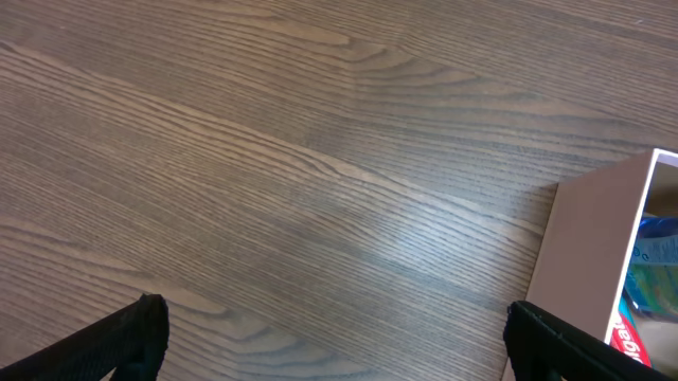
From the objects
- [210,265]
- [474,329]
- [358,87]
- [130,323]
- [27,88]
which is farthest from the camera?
[27,88]

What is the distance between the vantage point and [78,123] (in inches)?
13.76

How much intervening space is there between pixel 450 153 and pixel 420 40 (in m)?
0.12

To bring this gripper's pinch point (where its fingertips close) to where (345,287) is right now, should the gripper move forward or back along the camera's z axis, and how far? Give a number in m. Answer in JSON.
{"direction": "forward", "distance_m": 0.207}

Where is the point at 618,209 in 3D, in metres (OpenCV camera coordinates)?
(0.175, 0.011, 0.215)

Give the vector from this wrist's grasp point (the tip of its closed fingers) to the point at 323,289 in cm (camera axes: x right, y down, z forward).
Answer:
(-1.4, 5.2, 20.8)

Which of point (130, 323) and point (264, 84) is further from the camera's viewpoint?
point (264, 84)

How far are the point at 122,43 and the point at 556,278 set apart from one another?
0.47 m

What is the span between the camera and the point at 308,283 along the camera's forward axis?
0.30 meters

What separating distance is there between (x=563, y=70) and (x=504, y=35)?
64 mm

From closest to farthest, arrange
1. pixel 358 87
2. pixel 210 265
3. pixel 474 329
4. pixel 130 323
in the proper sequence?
pixel 130 323 → pixel 474 329 → pixel 210 265 → pixel 358 87

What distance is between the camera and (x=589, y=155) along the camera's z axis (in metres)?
0.31

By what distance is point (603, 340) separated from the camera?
189 mm

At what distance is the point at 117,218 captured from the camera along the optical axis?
1.077 feet

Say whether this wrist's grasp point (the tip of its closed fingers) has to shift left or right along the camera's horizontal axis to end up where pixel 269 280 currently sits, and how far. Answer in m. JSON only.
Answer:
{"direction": "left", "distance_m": 0.062}

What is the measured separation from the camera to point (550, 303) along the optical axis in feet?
0.83

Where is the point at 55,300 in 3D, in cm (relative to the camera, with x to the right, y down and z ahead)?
(-26.6, 10.1, 31.8)

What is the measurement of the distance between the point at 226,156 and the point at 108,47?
185 mm

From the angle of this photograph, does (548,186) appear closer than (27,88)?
Yes

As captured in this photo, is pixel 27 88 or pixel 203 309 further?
pixel 27 88

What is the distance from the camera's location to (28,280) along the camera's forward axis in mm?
324

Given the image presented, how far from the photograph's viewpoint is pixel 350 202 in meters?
0.32

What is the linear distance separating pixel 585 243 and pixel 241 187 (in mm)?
281

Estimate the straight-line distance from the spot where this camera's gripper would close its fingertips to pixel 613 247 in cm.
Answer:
20.0

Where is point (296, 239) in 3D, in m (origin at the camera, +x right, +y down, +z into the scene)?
(-0.040, 0.043, 0.313)

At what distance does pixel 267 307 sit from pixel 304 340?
0.04 metres

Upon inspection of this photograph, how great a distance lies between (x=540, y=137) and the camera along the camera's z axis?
1.031ft
